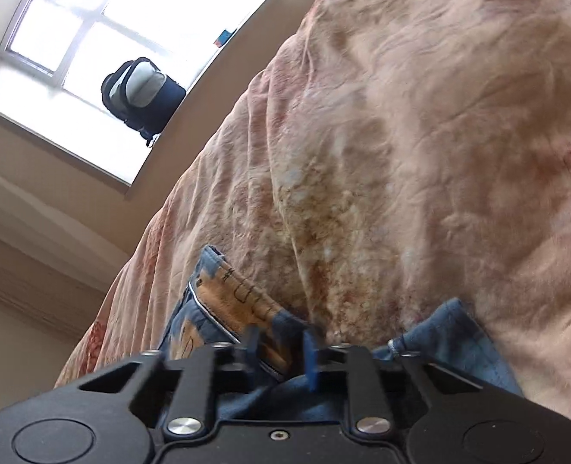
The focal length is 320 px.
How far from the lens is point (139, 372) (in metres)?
0.07

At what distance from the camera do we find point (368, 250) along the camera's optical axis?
145 mm

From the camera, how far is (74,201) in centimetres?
156.8

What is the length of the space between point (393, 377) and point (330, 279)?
0.265 ft

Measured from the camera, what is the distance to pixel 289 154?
0.21m

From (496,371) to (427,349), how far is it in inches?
1.08

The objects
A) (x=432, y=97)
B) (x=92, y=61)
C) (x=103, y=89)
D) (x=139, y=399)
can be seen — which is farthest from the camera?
(x=92, y=61)

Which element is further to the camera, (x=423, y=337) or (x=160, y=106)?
(x=160, y=106)

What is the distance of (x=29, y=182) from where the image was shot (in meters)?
1.41

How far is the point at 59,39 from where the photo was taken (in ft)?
5.23

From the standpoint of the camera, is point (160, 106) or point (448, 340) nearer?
point (448, 340)

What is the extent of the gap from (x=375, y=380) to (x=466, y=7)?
19.1 cm

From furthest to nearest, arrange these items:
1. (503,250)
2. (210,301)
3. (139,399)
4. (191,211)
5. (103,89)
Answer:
(103,89) → (191,211) → (210,301) → (503,250) → (139,399)

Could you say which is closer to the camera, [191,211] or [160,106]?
[191,211]

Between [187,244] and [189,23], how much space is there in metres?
1.95

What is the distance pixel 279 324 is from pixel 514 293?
0.10 m

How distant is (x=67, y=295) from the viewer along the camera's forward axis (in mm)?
1800

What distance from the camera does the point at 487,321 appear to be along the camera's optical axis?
90 millimetres

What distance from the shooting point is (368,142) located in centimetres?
16.3

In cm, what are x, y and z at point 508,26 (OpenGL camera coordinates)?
(10.5, 10.0, -10.3)

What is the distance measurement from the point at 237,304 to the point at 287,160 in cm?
9.9

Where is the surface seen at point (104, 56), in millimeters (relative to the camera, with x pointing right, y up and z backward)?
(-1235, 1240, -1748)

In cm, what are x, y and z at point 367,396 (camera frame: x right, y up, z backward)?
(1.9, -3.7, -6.5)
